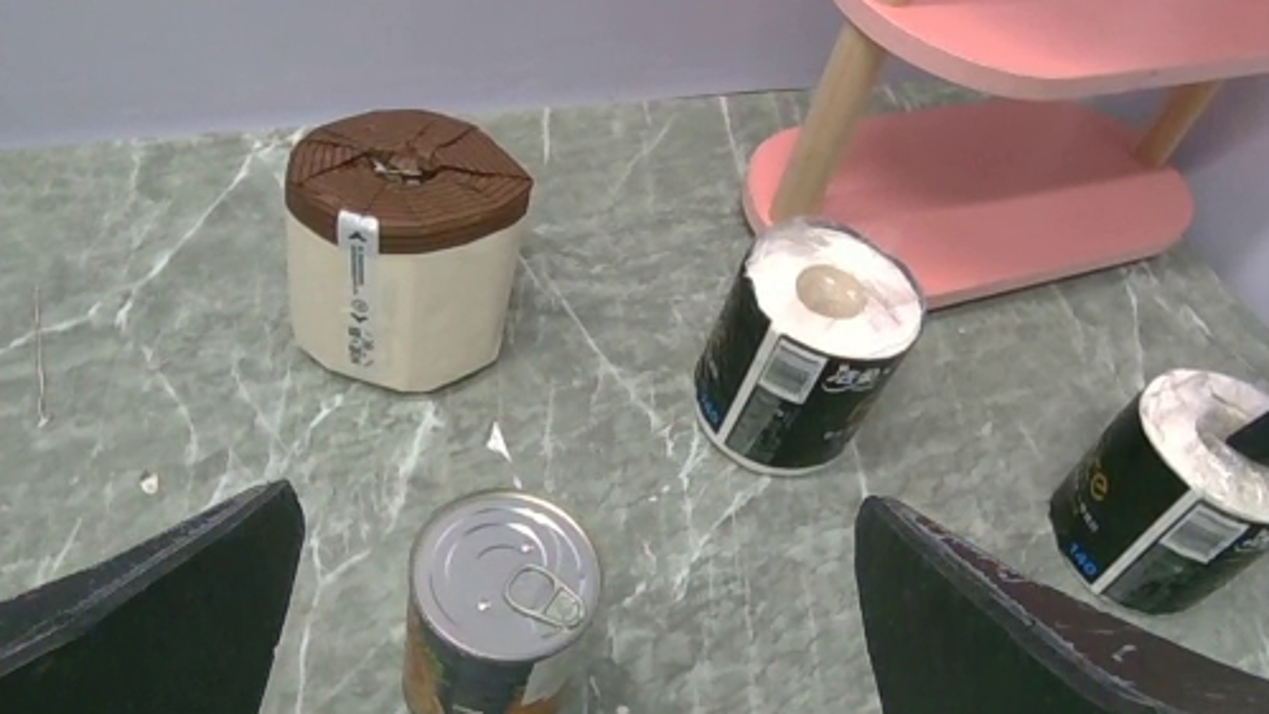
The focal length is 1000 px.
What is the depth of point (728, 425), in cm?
55.5
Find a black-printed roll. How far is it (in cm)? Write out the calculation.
Location: (822, 316)
Edges: (731, 453), (866, 241)
Size in the image = √((866 − 731)² + (453 − 241)²) = 251 px
Real size ≈ 13.8 cm
Distance = focal length × real size ÷ size in the image = 1000 × 13.8 ÷ 251 = 55.0 cm
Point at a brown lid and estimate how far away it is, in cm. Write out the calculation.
Location: (438, 186)
Edges: (286, 181), (530, 181)
Size in the image = 530 − 286 = 244 px
Real size ≈ 12.1 cm
Distance = focal length × real size ÷ size in the image = 1000 × 12.1 ÷ 244 = 49.6 cm
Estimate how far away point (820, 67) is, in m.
0.82
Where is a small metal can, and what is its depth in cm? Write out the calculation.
Location: (504, 567)
Edges: (406, 617), (587, 630)
Size in the image = √((587 − 406)² + (630 − 617)²) = 181 px
Real size ≈ 6.8 cm
Distance = focal length × real size ÷ size in the image = 1000 × 6.8 ÷ 181 = 37.6 cm
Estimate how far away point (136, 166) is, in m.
0.63
